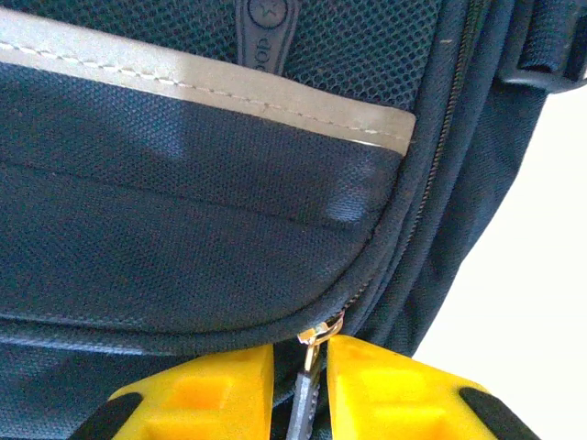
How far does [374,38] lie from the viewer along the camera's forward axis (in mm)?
81

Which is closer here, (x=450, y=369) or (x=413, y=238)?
(x=413, y=238)

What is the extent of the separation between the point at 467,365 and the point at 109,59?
203 mm

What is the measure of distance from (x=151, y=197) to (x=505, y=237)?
182mm

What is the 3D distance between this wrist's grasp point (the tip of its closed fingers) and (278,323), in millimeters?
24

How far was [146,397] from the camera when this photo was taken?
63 millimetres

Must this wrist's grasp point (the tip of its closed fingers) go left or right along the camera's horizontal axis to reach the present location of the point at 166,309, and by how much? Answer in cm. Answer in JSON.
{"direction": "left", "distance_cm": 2.7}

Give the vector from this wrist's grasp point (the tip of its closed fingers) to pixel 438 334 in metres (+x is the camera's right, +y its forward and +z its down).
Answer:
(0.073, 0.091, 0.024)

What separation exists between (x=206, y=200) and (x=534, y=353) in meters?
0.20

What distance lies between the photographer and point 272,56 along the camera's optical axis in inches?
2.98

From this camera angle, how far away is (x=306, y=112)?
3.01 inches

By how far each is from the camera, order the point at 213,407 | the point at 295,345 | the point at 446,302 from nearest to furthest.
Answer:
the point at 213,407, the point at 295,345, the point at 446,302

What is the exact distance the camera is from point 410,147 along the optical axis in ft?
0.27

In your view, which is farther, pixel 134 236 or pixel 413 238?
pixel 413 238

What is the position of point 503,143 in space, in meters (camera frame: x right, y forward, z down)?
(0.078, 0.132, -0.028)

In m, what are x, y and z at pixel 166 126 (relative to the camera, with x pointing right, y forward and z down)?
(-0.026, 0.073, -0.019)

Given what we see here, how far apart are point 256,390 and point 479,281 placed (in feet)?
0.52

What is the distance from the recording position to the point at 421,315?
116mm

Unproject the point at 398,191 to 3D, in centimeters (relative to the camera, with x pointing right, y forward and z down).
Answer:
(2.4, 8.3, -0.6)

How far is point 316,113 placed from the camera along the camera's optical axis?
0.08m

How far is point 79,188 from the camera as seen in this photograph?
0.245ft

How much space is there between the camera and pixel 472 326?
18.7 centimetres

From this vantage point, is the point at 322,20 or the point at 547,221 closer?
the point at 322,20

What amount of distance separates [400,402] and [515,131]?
118mm

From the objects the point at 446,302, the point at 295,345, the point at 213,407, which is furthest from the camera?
the point at 446,302

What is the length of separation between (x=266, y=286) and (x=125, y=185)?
3.7 centimetres

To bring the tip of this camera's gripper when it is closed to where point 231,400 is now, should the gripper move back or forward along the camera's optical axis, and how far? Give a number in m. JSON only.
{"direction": "back", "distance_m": 0.032}
